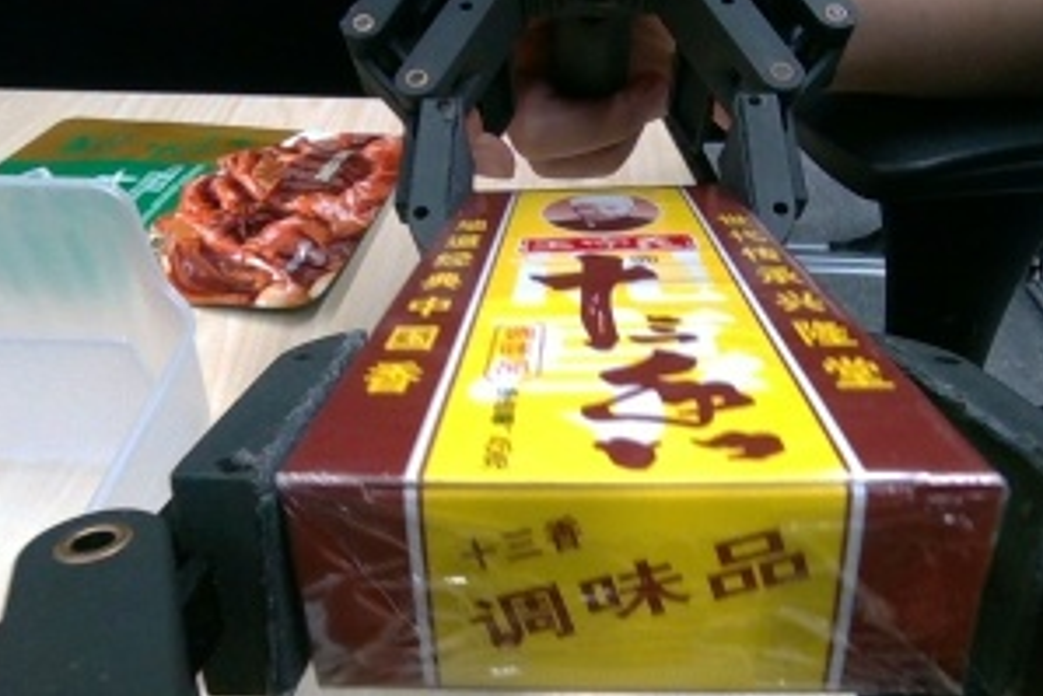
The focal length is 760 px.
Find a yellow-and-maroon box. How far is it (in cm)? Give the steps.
Pixel: (631, 484)
Endpoints: (306, 436), (964, 442)
Size in the image = sqrt((964 - 306)^2 + (442 - 436)^2) = 658 px
True size ≈ 6.1 cm
Depth = focal length * true size / size in the image = 760 * 6.1 / 658 = 7.0 cm
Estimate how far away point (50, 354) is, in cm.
23.3
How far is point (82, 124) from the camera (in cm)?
46.0
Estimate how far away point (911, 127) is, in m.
0.371
